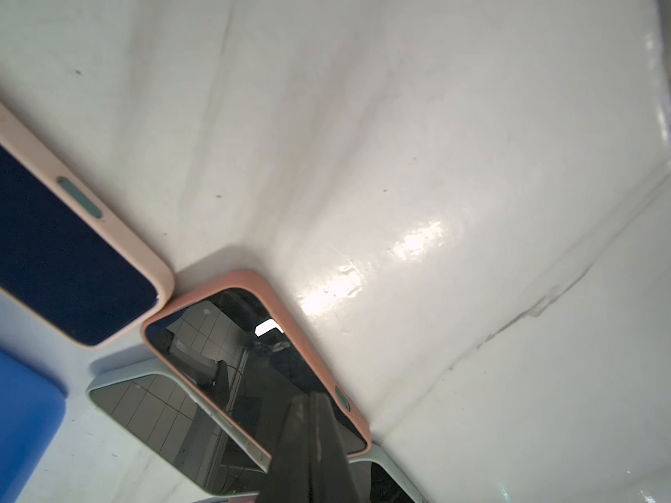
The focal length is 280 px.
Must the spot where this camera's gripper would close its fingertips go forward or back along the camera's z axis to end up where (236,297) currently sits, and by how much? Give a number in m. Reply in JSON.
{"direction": "forward", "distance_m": 0.029}

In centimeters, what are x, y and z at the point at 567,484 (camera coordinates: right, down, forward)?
(16.8, 15.9, 22.1)

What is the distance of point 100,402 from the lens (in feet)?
0.548

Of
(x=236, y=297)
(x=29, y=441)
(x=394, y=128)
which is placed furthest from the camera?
(x=29, y=441)

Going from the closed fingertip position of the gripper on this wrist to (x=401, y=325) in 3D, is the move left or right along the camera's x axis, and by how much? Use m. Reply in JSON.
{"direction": "right", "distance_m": 0.041}

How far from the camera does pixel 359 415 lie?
0.177 meters

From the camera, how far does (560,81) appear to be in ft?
0.314

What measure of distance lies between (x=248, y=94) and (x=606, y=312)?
0.177m

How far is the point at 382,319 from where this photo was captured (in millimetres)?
143

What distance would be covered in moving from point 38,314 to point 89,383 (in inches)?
2.37

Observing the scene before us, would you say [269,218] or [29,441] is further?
[29,441]

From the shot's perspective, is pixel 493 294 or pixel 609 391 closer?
pixel 493 294

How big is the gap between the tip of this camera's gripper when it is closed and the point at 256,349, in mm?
57

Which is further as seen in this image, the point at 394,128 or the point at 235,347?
the point at 235,347

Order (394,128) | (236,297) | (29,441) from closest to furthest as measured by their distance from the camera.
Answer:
(394,128)
(236,297)
(29,441)

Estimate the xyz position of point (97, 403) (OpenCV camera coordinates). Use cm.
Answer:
(-15.3, 9.1, 16.7)

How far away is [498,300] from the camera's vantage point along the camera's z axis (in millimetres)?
138

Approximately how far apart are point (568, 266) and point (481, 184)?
0.056 metres

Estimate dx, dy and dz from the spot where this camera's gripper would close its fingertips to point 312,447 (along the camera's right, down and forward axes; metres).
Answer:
(0.002, -0.005, -0.024)

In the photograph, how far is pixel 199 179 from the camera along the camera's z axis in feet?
0.351

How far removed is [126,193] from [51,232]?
34 millimetres

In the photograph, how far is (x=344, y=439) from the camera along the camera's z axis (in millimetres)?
73

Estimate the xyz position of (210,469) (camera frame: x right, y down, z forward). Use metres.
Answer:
(-0.096, 0.156, 0.207)

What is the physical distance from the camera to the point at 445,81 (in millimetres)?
94

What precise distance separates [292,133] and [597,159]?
10.7 centimetres

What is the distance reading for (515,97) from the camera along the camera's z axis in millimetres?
97

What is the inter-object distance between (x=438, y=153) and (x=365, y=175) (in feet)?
0.087
